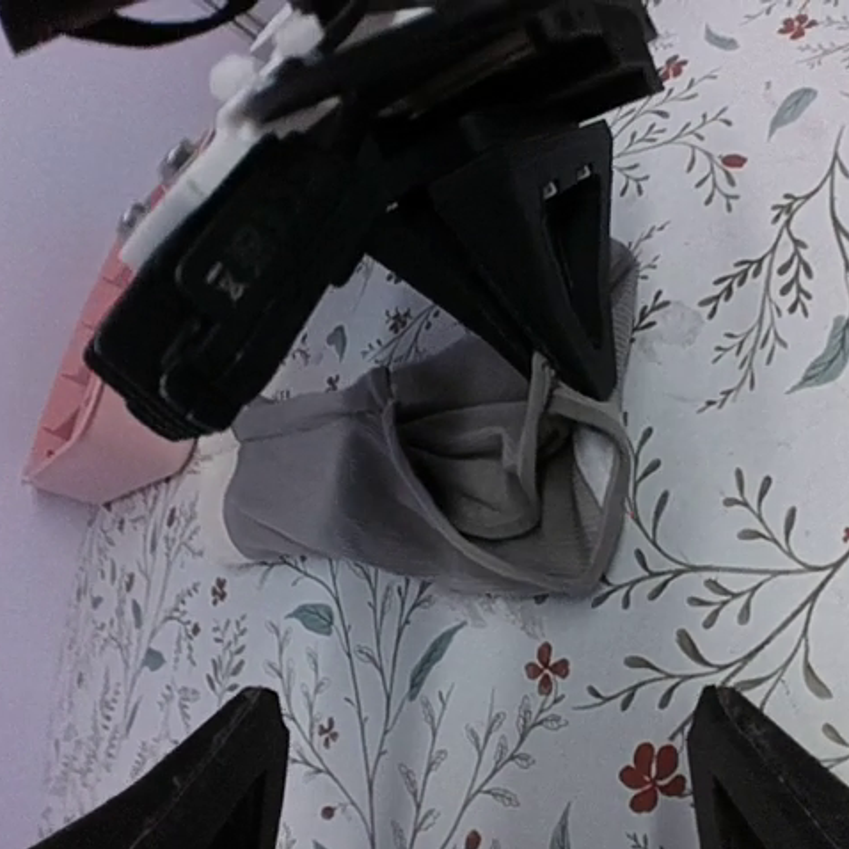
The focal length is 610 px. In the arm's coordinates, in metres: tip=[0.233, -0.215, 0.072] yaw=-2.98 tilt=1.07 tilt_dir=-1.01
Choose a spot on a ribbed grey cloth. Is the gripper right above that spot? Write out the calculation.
Ribbed grey cloth: at (391, 466)
Spot straight below the gripper: (646, 714)
Gap right in the picture ~ -0.073 m
Gap up in the picture ~ 0.084 m
Picture right, in the arm's axes = (cos(yaw), sin(yaw)) = (cos(-2.98), sin(-2.98)) = (-0.987, -0.161)
Picture up, in the arm's axes = (-sin(yaw), cos(yaw)) = (0.161, -0.987)
Move = gap right * picture right + gap up * picture up = -0.073 * (-0.987, -0.161) + 0.084 * (0.161, -0.987) = (0.086, -0.071) m
Goal = tip + move = (0.233, -0.215) + (0.086, -0.071) = (0.319, -0.286) m
Distance to move = sqrt(0.086**2 + (-0.071)**2) = 0.112 m
Lined up (within 0.02 m)? 0.112 >= 0.02, so no
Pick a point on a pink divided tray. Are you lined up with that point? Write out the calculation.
Pink divided tray: at (91, 453)
Spot straight below the gripper: (646, 714)
Gap right in the picture ~ -0.338 m
Gap up in the picture ~ 0.145 m
Picture right, in the arm's axes = (cos(yaw), sin(yaw)) = (cos(-2.98), sin(-2.98)) = (-0.987, -0.161)
Picture up, in the arm's axes = (-sin(yaw), cos(yaw)) = (0.161, -0.987)
Move = gap right * picture right + gap up * picture up = -0.338 * (-0.987, -0.161) + 0.145 * (0.161, -0.987) = (0.357, -0.089) m
Goal = tip + move = (0.233, -0.215) + (0.357, -0.089) = (0.590, -0.304) m
Distance to move = sqrt(0.357**2 + (-0.089)**2) = 0.368 m
Lined up (within 0.02 m)? 0.368 >= 0.02, so no
